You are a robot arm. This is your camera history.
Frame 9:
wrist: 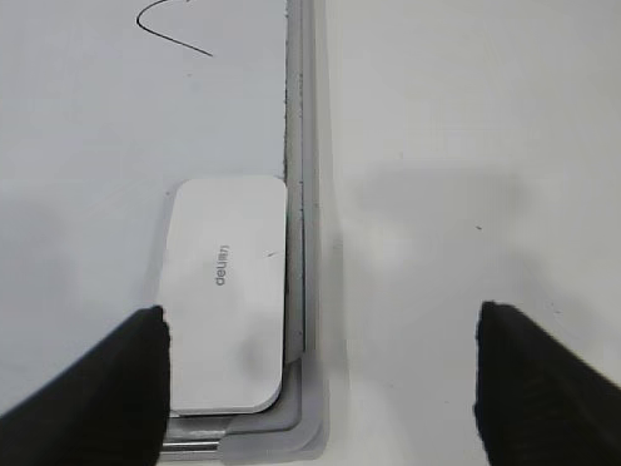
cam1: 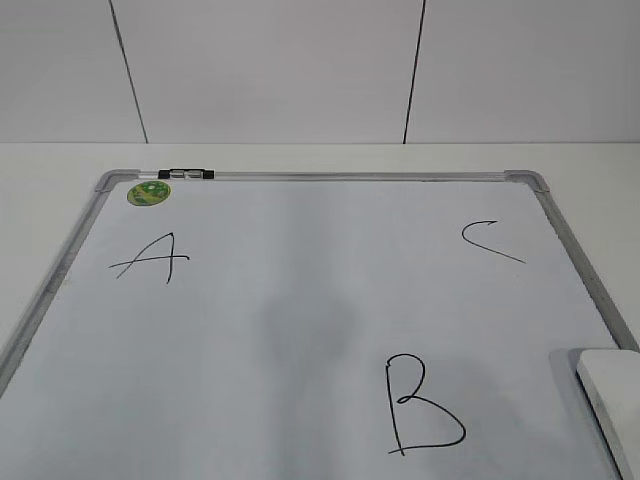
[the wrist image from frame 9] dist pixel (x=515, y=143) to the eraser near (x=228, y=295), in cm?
20.7 cm

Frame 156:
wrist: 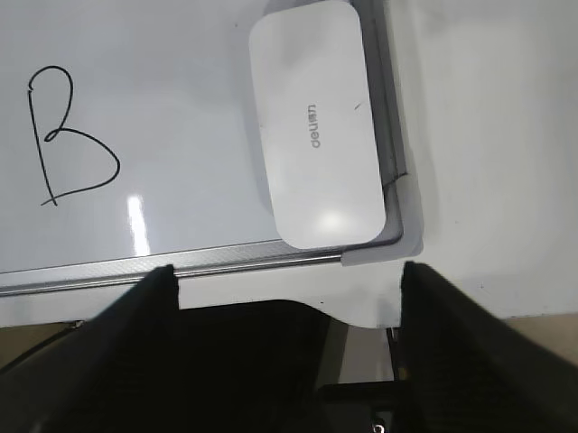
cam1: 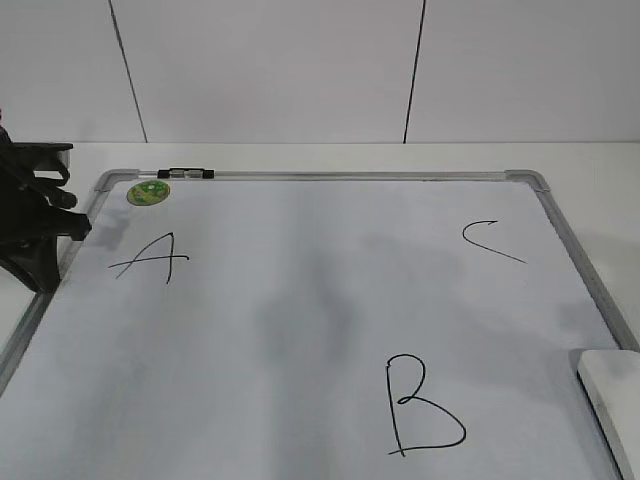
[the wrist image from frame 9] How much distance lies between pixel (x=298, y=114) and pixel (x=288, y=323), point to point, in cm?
14.8 cm

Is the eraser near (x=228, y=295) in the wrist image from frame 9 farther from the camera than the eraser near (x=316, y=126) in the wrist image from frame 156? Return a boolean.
true

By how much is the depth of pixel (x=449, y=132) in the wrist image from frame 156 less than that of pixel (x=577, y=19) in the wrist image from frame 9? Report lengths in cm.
18.9 cm

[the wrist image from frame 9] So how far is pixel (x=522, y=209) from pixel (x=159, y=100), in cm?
24.2 cm

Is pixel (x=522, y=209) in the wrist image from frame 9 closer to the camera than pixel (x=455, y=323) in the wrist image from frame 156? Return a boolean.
false

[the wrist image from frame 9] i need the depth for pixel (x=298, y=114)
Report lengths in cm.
39.5 cm

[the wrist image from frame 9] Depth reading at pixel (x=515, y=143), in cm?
38.1 cm

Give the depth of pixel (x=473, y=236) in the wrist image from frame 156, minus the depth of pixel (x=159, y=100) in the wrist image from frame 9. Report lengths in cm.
-15.2 cm

